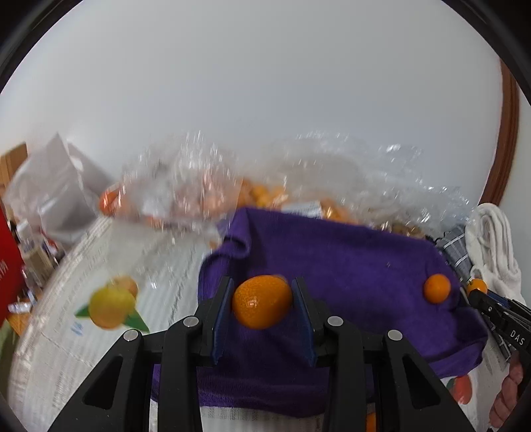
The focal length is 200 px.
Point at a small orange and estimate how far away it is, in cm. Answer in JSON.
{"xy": [262, 300], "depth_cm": 10.1}
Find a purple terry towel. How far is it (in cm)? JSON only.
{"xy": [369, 276], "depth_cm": 23.1}
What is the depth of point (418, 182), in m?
0.27
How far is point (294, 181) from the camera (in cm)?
27.8
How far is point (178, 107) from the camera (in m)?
0.29
